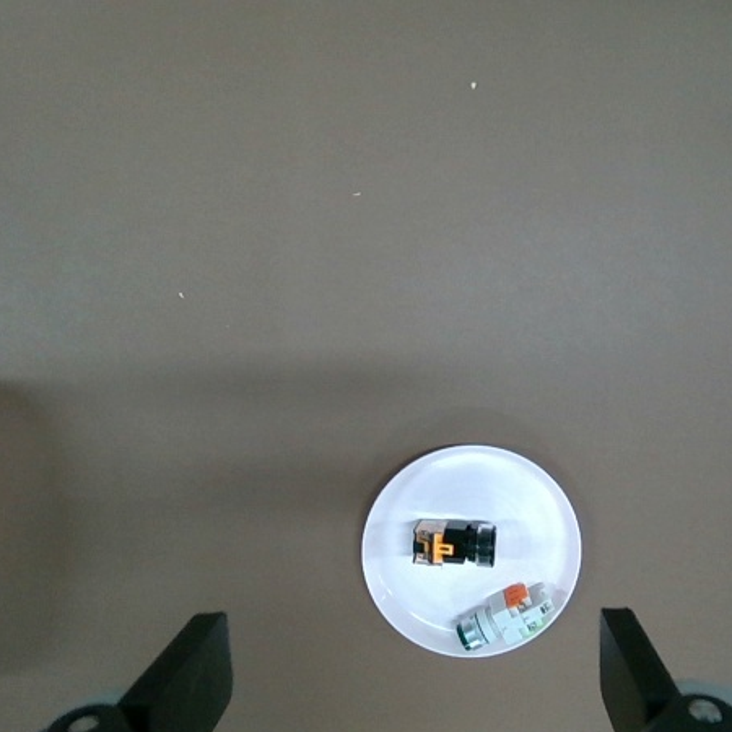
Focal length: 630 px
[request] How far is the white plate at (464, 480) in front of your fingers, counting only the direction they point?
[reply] roughly 367 millimeters
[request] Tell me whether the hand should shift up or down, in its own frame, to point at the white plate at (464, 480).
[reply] down
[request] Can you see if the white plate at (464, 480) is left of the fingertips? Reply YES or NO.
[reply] NO
